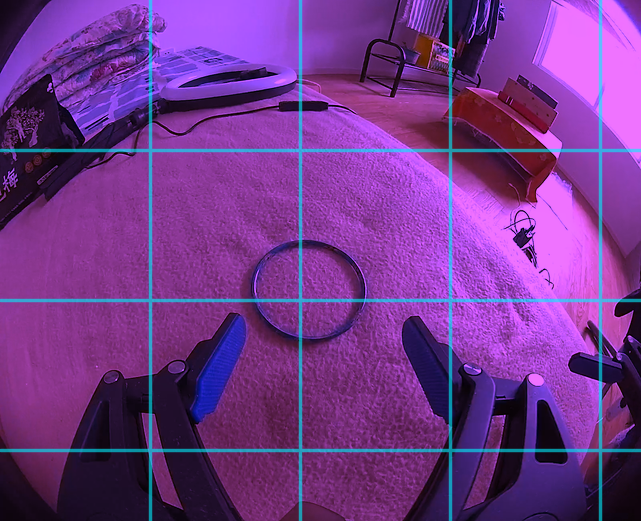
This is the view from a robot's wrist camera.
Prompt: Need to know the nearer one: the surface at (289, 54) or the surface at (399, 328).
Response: The surface at (399, 328)

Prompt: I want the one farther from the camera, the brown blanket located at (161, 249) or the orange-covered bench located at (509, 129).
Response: The orange-covered bench

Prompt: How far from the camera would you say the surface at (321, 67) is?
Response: 58 in

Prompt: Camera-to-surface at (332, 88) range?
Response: 51 in

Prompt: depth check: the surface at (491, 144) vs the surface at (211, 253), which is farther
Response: The surface at (491, 144)

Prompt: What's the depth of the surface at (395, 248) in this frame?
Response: 7 in

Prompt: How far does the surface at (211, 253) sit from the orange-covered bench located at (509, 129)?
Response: 58 in

